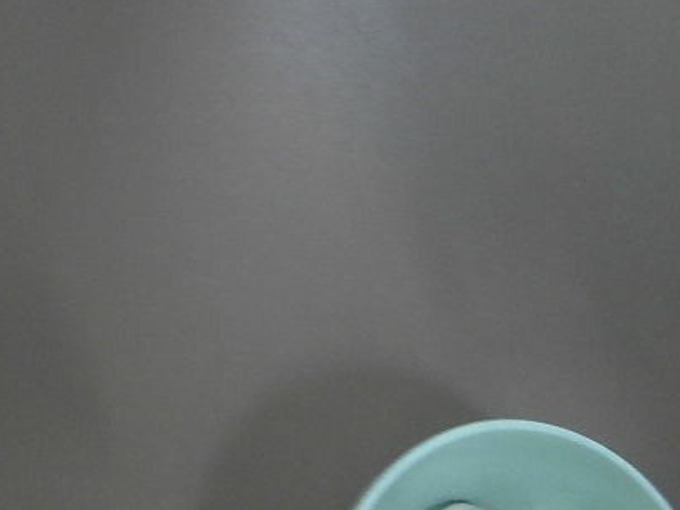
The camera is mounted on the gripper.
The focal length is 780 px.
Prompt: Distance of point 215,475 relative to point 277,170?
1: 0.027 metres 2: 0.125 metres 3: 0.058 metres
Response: 2: 0.125 metres

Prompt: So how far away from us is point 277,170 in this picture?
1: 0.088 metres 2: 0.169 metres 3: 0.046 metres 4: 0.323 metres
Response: 4: 0.323 metres

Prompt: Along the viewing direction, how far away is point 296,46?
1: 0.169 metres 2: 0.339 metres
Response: 2: 0.339 metres

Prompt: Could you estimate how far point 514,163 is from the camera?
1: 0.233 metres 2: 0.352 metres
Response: 2: 0.352 metres

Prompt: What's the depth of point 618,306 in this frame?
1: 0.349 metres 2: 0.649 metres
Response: 1: 0.349 metres

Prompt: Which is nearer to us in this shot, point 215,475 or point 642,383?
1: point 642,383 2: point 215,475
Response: 2: point 215,475

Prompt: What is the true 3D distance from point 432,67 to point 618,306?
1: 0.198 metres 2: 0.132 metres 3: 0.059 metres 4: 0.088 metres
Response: 2: 0.132 metres

